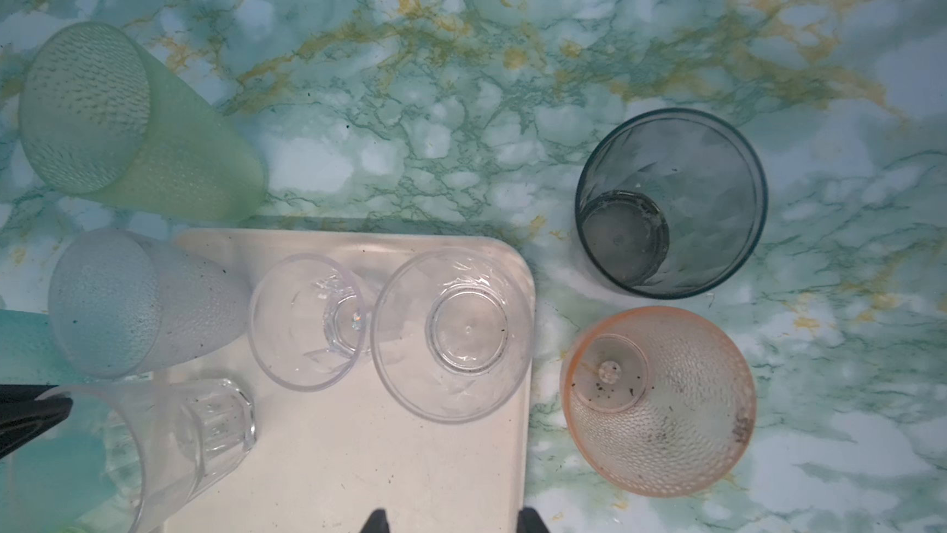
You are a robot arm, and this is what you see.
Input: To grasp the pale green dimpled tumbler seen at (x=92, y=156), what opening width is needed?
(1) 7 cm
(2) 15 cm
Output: 1
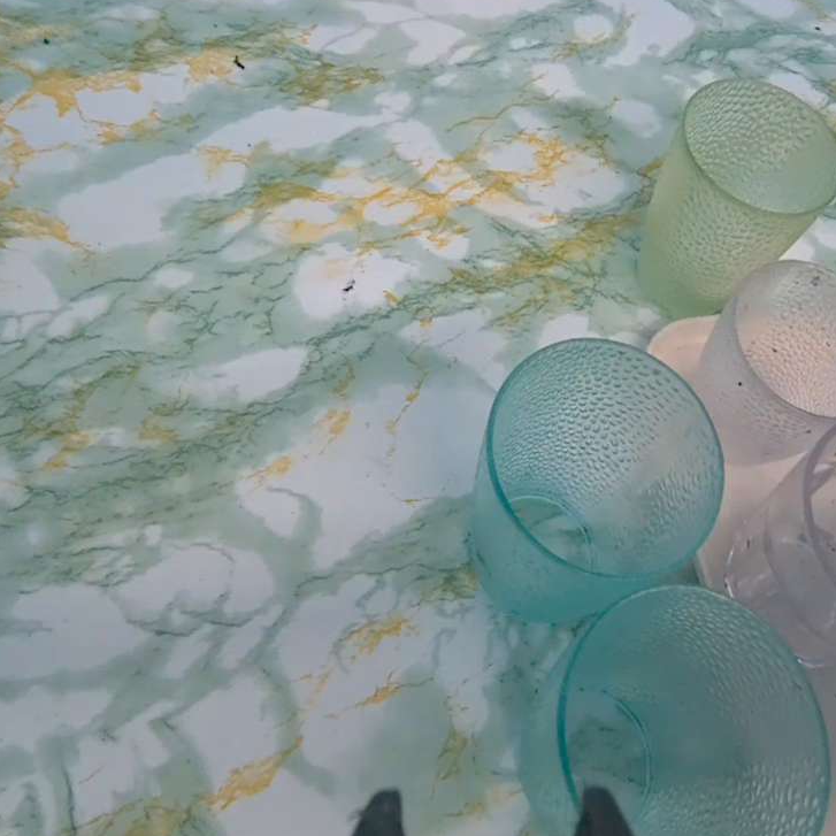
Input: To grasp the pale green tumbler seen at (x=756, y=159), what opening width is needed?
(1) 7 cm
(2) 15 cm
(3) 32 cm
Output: 1
